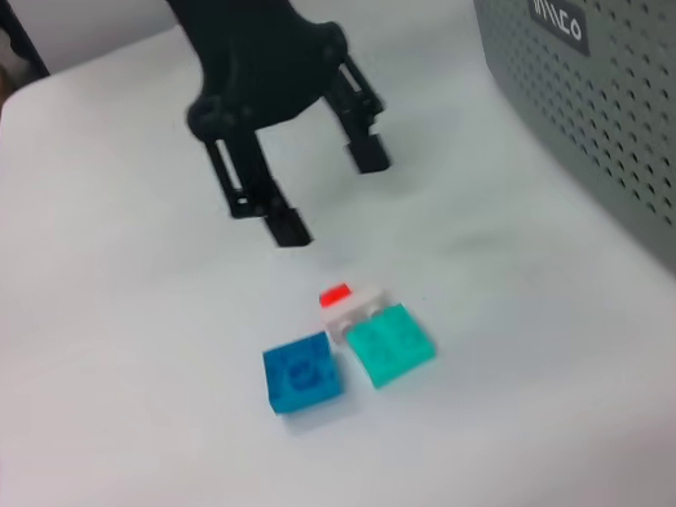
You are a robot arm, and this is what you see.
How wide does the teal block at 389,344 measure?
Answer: 0.030 meters
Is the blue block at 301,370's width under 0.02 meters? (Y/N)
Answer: N
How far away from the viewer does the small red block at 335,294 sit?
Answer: 0.382 meters
